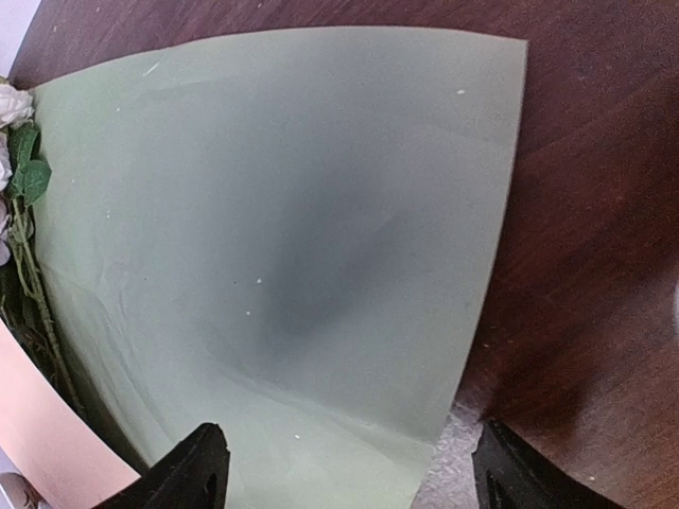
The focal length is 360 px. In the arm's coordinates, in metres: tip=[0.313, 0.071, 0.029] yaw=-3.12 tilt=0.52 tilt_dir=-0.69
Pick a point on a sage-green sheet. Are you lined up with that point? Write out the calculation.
Sage-green sheet: pixel (272, 207)
Going straight down, the gripper lands at: (376, 411)
Error right in the image ≈ -0.036 m
Error up in the image ≈ 0.068 m
Image right, in the arm's axes = (cos(yaw), sin(yaw)) = (cos(-3.12), sin(-3.12)) = (-1.000, -0.022)
Image up, in the arm's axes = (-sin(yaw), cos(yaw)) = (0.022, -1.000)
Move = error right × image right + error up × image up = -0.036 × (-1.000, -0.022) + 0.068 × (0.022, -1.000) = (0.037, -0.067) m
Target = tip + move = (0.313, 0.071) + (0.037, -0.067) = (0.350, 0.004) m
Length of the move = √(0.037² + (-0.067)²) = 0.077 m
Lined up (within 0.02 m)? 0.077 ≥ 0.02, so no
